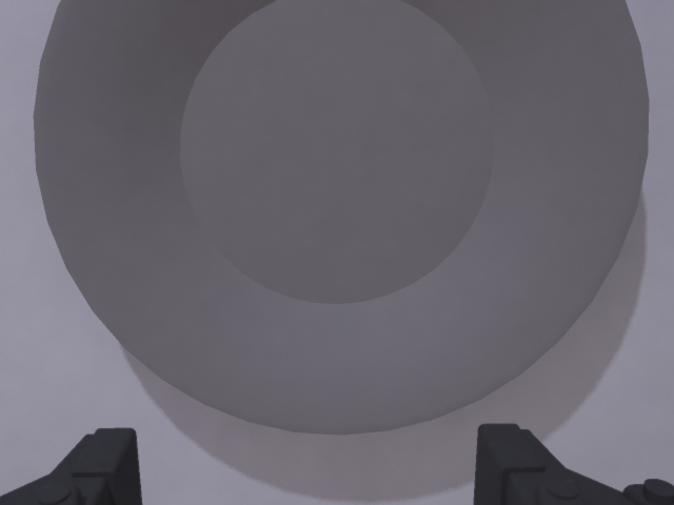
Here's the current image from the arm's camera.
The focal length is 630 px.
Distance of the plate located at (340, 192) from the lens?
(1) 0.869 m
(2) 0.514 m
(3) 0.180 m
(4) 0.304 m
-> (3) 0.180 m
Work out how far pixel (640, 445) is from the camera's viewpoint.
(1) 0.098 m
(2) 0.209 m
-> (2) 0.209 m
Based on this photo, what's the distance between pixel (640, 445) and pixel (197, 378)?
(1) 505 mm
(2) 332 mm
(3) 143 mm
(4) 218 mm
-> (3) 143 mm
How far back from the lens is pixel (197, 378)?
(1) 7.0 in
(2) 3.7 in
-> (1) 7.0 in
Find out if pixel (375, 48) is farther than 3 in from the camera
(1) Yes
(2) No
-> (1) Yes
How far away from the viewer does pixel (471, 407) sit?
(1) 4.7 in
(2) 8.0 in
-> (2) 8.0 in
